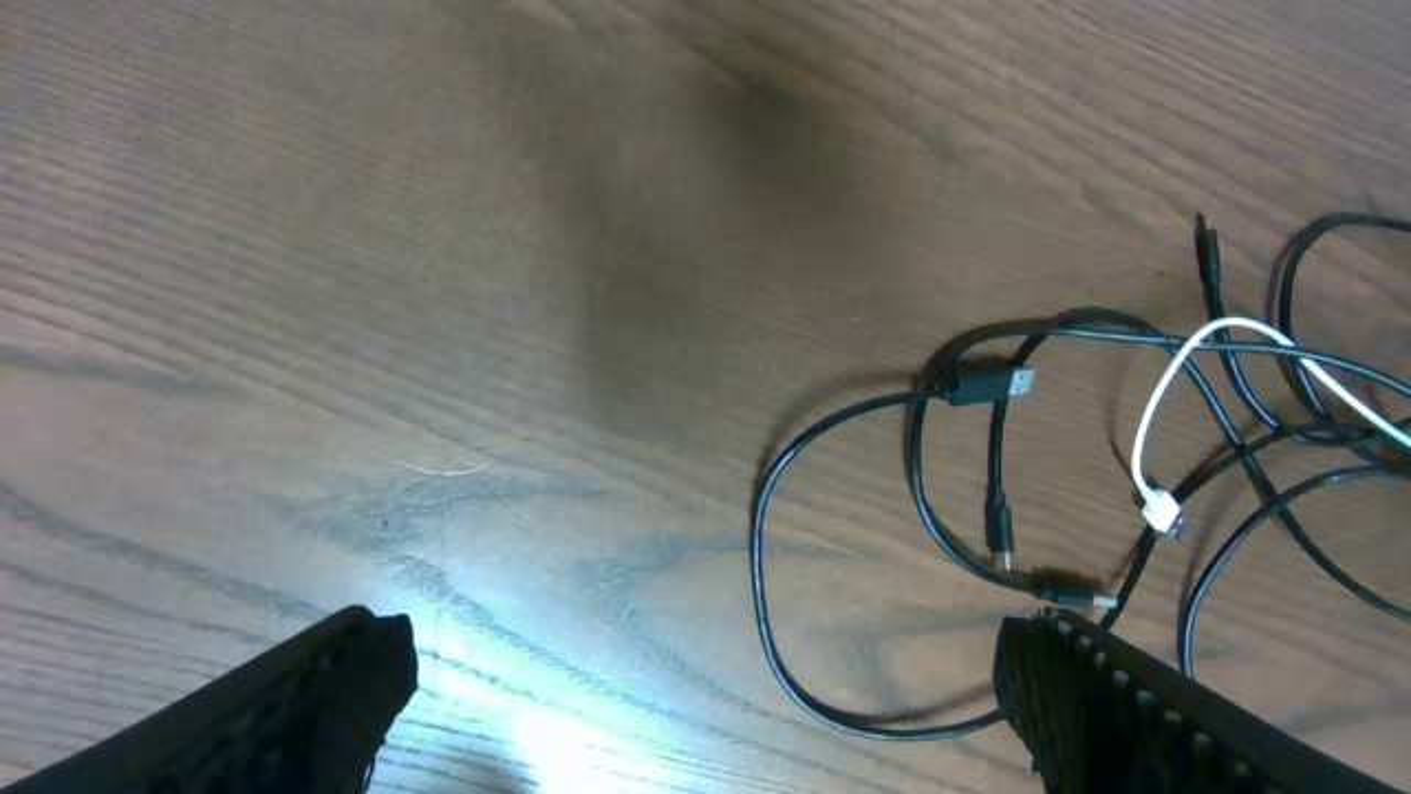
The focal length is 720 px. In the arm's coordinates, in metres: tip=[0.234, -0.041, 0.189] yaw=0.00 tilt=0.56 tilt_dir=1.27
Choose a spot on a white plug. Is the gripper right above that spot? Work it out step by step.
White plug: pixel (1165, 519)
Going straight down, the gripper lands at: (619, 517)
Gap right in the picture: about 0.252 m
Gap up in the picture: about -0.003 m
Picture right, in the arm's axes = (cos(yaw), sin(yaw)) = (cos(0.00), sin(0.00)) = (1.000, 0.000)
Picture up, in the arm's axes = (-sin(yaw), cos(yaw)) = (0.000, 1.000)
Move = gap right * picture right + gap up * picture up = 0.252 * (1.000, 0.000) + (-0.003) * (0.000, 1.000) = (0.252, -0.003) m
New position = tip + move = (0.234, -0.041) + (0.252, -0.003) = (0.486, -0.044) m
Length of the move = sqrt(0.252^2 + (-0.003)^2) = 0.252 m
Lined up (within 0.02 m)? 0.252 >= 0.02, so no
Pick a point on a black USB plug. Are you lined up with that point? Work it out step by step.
Black USB plug: pixel (995, 387)
Going straight down, the gripper lands at: (619, 517)
Gap right in the picture: about 0.164 m
Gap up in the picture: about 0.056 m
Picture right, in the arm's axes = (cos(yaw), sin(yaw)) = (cos(0.00), sin(0.00)) = (1.000, 0.000)
Picture up, in the arm's axes = (-sin(yaw), cos(yaw)) = (0.000, 1.000)
Move = gap right * picture right + gap up * picture up = 0.164 * (1.000, 0.000) + 0.056 * (0.000, 1.000) = (0.164, 0.056) m
New position = tip + move = (0.234, -0.041) + (0.164, 0.056) = (0.398, 0.015) m
Length of the move = sqrt(0.164^2 + 0.056^2) = 0.173 m
Lined up (within 0.02 m)? 0.173 >= 0.02, so no
